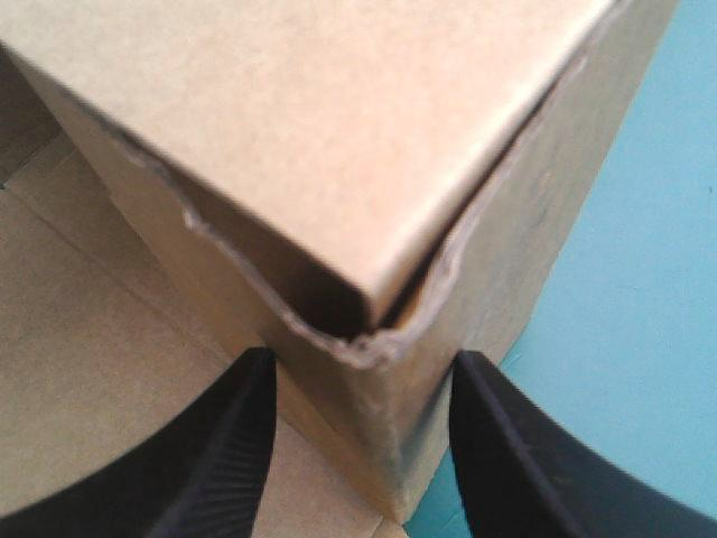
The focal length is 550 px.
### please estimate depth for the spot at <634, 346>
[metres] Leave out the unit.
0.236

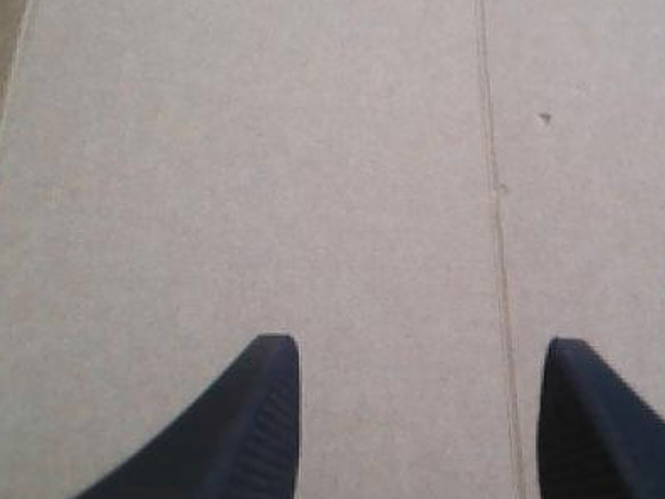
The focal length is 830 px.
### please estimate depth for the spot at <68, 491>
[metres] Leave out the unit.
0.284

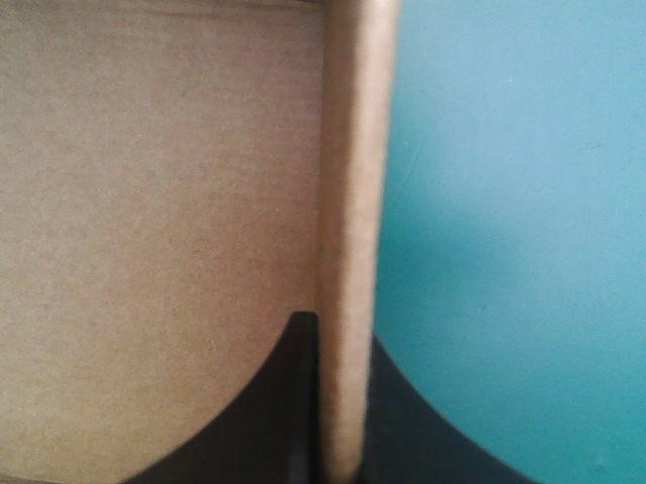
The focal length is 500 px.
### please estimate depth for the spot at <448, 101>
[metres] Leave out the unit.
0.146

